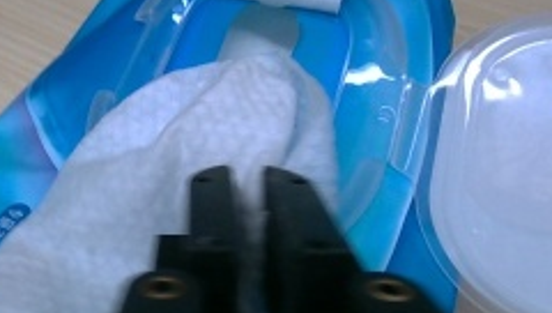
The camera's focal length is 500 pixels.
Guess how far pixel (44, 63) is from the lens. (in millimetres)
216 millimetres
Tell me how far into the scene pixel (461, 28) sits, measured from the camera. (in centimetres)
27 centimetres
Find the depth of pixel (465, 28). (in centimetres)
27 centimetres
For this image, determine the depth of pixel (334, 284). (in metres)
0.07 metres
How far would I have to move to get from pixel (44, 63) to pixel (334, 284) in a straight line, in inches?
8 inches
